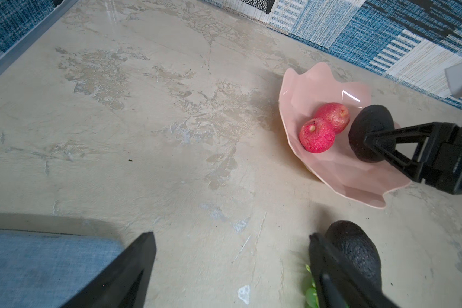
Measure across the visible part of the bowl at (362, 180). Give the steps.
True span ≈ 23.5 cm
Edge pixels: (309, 70), (368, 205)
Apparent span = √((368 − 309)² + (205 − 70)²) = 147 px
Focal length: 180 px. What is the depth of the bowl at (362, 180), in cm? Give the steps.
Distance = focal length × true span / apparent span = 180 × 23.5 / 147 = 28.8 cm
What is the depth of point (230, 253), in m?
0.23
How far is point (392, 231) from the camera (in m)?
0.32
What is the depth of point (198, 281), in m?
0.21
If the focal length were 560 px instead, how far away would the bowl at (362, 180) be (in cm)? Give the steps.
Distance = focal length × true span / apparent span = 560 × 23.5 / 147 = 89.5 cm
